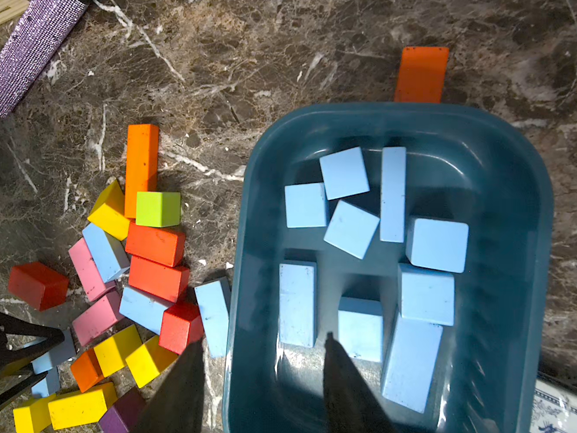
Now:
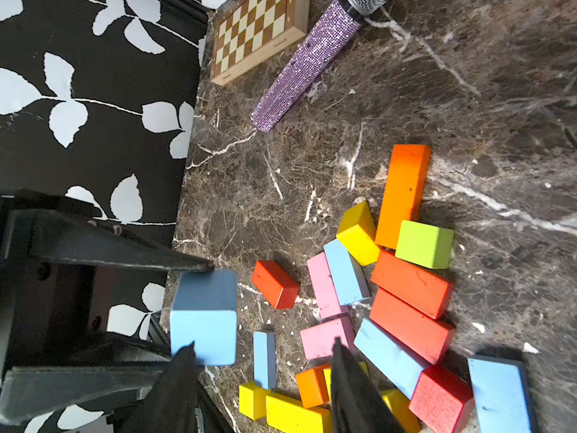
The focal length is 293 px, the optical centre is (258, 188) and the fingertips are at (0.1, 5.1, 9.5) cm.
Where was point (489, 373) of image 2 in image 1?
[206, 292]
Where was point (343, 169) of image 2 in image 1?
[93, 152]
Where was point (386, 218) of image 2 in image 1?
[129, 193]
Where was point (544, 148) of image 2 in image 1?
[222, 122]
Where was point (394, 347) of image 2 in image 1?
[148, 301]
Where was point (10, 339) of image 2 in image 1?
out of view
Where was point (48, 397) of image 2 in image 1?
out of view
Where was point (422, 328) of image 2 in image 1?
[165, 277]
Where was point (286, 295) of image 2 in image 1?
[52, 293]
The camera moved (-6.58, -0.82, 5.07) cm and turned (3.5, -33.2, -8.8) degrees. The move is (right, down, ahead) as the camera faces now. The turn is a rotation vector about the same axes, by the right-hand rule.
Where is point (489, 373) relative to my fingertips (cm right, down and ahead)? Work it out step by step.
In image 1: (206, 292)
Lens distortion: small
Corrected for the turn = (206, 292) rotated by (-3.5, 33.2, 8.8) degrees = (364, 323)
Disparity in x = 364 - 489 = -125 px
Pixels from centre = 364 - 258 = 106 px
Depth = (focal length * move right - pixels from centre * move ahead) / disparity = (293 * (-6.58) - 106 * 5.07) / (-125) = (-1927.94 - 537.42) / (-125) = -2465.36 / (-125) = 19.7 cm
Right of the camera: about 15.6 cm
Down from the camera: about 11.6 cm
Offset = (right, down, depth) - fingertips = (15.6, 11.6, 19.7) - (0.1, 5.1, 9.5) = (15.5, 6.5, 10.2) cm
Between the fingers? no
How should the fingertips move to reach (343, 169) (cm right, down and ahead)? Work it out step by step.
In image 1: (93, 152)
Lens distortion: small
Corrected for the turn = (93, 152) rotated by (-3.5, 33.2, 8.8) degrees = (282, 164)
Disparity in x = 282 - 343 = -61 px
Pixels from centre = 282 - 258 = 24 px
Depth = (focal length * move right - pixels from centre * move ahead) / disparity = (293 * (-6.58) - 24 * 5.07) / (-61) = (-1927.94 - 121.68) / (-61) = -2049.62 / (-61) = 33.6 cm
Right of the camera = (x - centre x) * depth / focal length = (343 - 258) * 33.6 / 293 = 9.7 cm
Down from the camera = (y - centre y) * depth / focal length = (169 - 188) * 33.6 / 293 = -2.2 cm
Offset = (right, down, depth) - fingertips = (9.7, -2.2, 33.6) - (0.1, 5.1, 9.5) = (9.6, -7.3, 24.1) cm
Between the fingers? no
